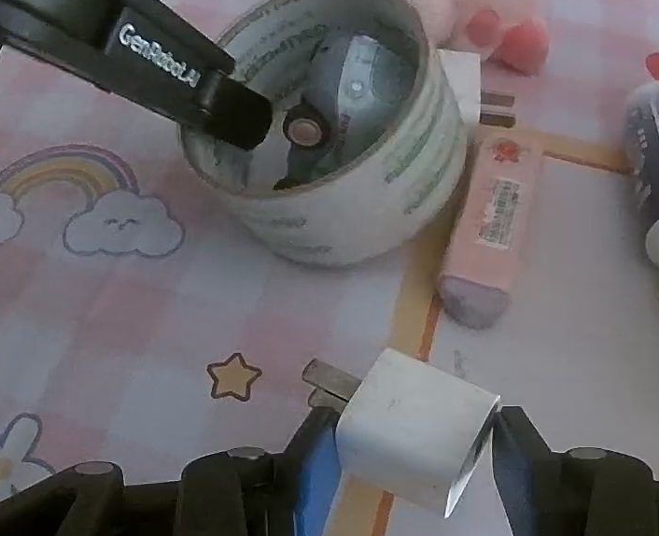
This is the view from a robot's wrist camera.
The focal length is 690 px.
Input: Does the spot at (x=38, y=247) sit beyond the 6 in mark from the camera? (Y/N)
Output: Y
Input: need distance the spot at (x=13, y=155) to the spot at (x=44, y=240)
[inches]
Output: 2.1
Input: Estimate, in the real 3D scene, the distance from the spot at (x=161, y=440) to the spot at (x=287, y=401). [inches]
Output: 1.5
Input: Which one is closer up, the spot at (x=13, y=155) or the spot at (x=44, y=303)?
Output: spot at (x=44, y=303)
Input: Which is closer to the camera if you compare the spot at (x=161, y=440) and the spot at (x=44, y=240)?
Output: spot at (x=161, y=440)
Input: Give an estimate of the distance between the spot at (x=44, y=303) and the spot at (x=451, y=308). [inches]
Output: 5.3
